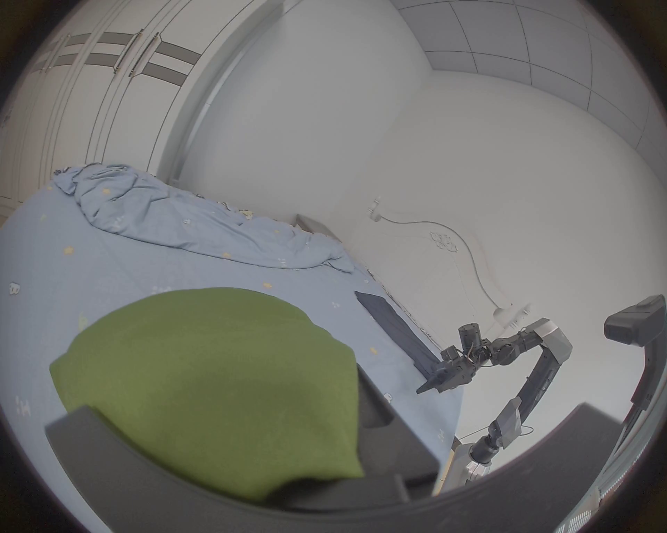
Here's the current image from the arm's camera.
Query: Which has the larger distance to the camera, pixel (386, 147) or pixel (454, 195)?
Options: pixel (386, 147) | pixel (454, 195)
Result: pixel (386, 147)
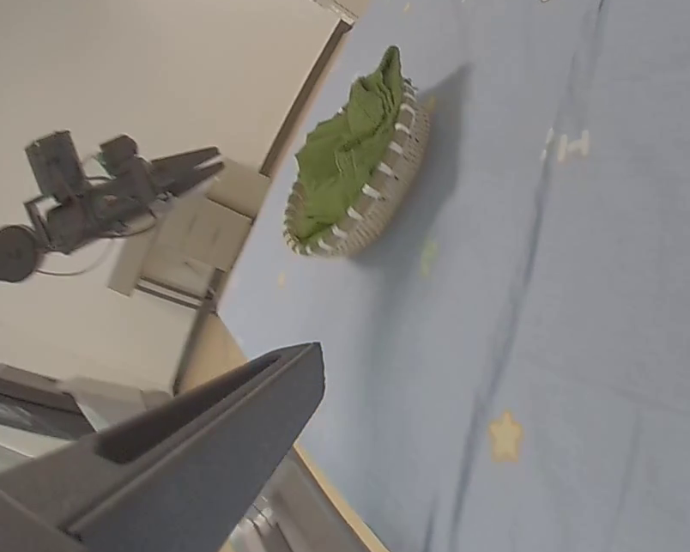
Query: Which has the larger distance to the camera, pixel (279, 133) or pixel (492, 416)?
Options: pixel (279, 133) | pixel (492, 416)
Result: pixel (279, 133)
